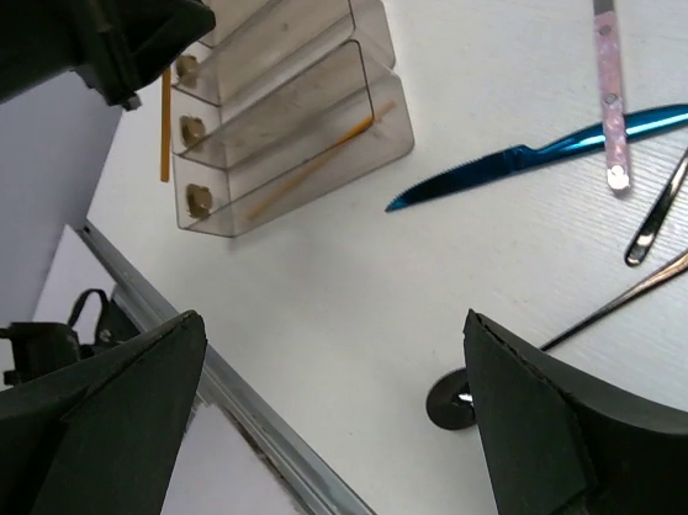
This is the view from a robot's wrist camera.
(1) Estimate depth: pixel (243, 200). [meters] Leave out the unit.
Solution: 0.507
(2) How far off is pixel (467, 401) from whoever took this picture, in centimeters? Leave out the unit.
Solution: 31.6
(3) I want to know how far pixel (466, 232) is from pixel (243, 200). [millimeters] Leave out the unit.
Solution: 251
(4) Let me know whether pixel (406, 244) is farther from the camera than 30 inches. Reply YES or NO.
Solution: NO
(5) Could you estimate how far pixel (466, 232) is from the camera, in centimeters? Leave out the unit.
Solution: 35.4
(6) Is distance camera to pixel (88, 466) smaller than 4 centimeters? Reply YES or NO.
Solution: NO
